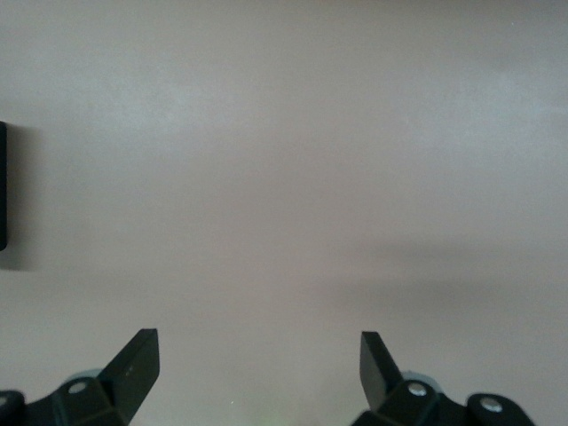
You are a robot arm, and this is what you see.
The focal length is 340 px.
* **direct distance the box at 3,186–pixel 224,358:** 47.7 centimetres
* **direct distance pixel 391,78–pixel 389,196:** 19.1 centimetres
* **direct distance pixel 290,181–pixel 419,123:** 23.1 centimetres
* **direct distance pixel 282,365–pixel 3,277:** 52.0 centimetres
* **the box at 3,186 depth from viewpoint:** 56.7 centimetres
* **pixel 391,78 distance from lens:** 55.0 centimetres
